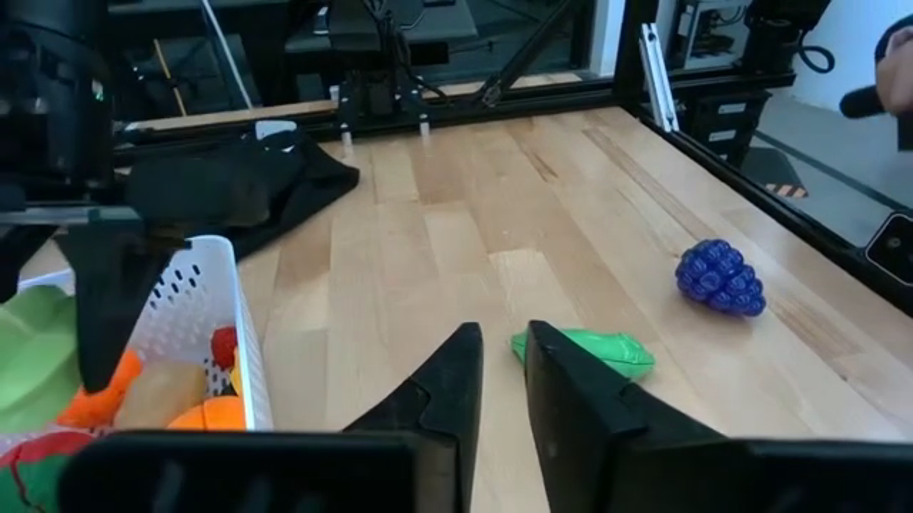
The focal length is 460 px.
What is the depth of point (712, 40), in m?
3.283
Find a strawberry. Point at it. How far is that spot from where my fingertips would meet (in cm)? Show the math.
Where the fingertips would meet: at (503, 341), depth: about 11.0 cm
Strawberry: at (223, 344), depth: about 31.8 cm
Ahead = object depth - fingertip depth = 31.8 - 11.0 = 20.8 cm
Right of the fingertips: about -17.4 cm
Down from the fingertips: about 3.8 cm
Distance = sqrt(ahead^2 + right^2 + down^2) = sqrt(20.8^2 + (-17.4)^2 + 3.8^2) = 27.4 cm
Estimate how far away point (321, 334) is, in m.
0.348
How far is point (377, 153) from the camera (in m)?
0.604
